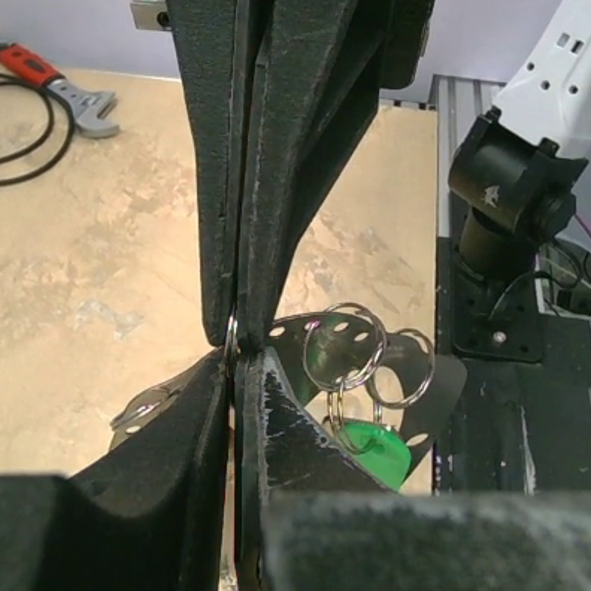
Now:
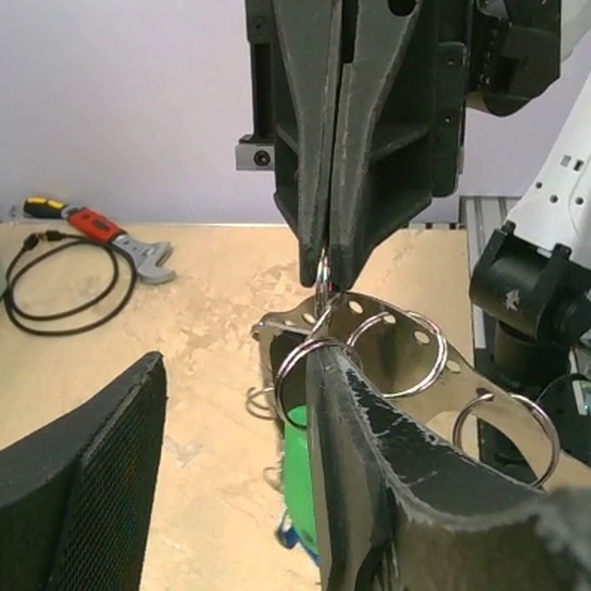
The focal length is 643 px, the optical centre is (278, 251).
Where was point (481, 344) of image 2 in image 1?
[445, 232]
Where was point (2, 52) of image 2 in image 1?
out of view
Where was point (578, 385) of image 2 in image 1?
[540, 284]
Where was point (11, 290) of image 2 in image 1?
out of view
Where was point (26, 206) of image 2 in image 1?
out of view
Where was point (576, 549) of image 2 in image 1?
on the gripper
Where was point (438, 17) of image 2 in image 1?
moved
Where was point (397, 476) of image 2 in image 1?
on the gripper
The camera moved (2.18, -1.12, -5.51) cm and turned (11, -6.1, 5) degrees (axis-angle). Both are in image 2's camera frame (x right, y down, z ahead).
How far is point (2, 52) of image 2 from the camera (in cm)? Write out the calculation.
In image 1: out of view, so can't triangulate
Depth by eye ≈ 83.0 cm
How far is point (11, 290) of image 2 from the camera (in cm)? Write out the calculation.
In image 1: out of view, so can't triangulate
Depth by eye ≈ 78.8 cm
